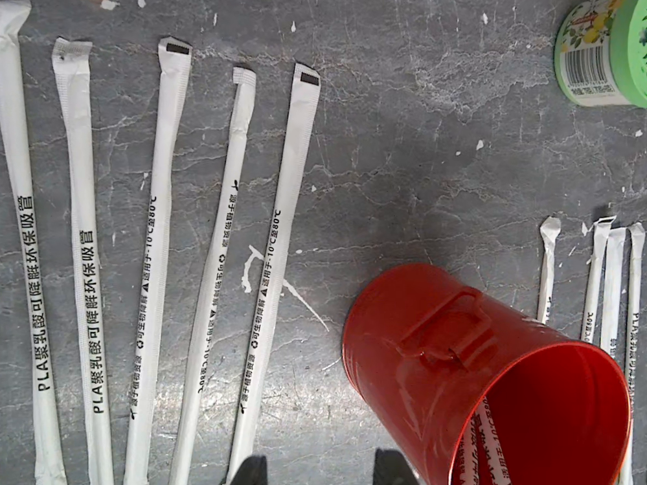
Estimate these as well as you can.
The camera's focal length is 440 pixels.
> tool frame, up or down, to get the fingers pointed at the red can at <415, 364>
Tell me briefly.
Move the gripper down.
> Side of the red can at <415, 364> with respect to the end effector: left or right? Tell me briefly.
For the red can at <415, 364>, it's right.
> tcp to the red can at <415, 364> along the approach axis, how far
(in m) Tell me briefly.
Approx. 0.087 meters.
